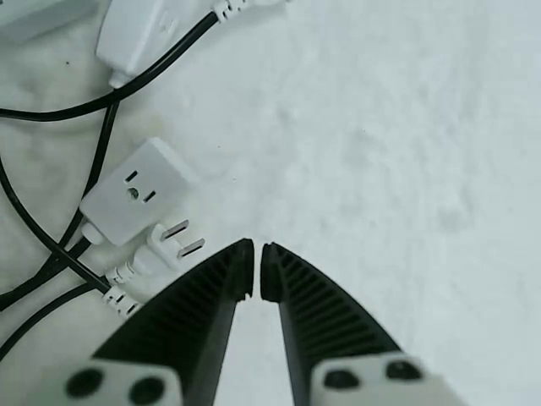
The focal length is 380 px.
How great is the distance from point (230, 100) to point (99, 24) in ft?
0.238

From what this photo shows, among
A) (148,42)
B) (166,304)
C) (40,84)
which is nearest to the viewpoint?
(166,304)

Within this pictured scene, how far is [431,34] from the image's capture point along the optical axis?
192mm

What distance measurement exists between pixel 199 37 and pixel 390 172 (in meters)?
0.113

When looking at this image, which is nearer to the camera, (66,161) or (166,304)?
(166,304)

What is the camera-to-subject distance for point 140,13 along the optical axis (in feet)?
0.518

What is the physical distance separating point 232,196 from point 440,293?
0.120 m

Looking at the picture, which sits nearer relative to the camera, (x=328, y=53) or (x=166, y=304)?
(x=166, y=304)

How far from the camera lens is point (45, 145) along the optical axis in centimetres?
19.0

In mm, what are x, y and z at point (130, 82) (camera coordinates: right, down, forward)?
(-66, -54, 171)

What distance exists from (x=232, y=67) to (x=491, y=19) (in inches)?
5.25

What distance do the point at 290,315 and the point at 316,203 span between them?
0.102 m

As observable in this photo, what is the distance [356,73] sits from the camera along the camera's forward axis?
19.2cm

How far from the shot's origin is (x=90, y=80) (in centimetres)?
18.8

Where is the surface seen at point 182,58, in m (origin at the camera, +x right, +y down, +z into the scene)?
(-0.048, -0.071, 0.189)

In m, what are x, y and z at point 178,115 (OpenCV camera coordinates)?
(-0.050, -0.044, 0.191)

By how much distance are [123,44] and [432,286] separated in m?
0.186

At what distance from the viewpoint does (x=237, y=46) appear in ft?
0.622

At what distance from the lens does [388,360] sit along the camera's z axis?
79mm

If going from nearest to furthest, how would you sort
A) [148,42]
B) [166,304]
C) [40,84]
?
[166,304] → [148,42] → [40,84]

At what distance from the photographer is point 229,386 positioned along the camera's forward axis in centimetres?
20.1

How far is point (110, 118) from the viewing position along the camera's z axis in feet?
0.589

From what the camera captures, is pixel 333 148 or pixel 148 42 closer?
pixel 148 42
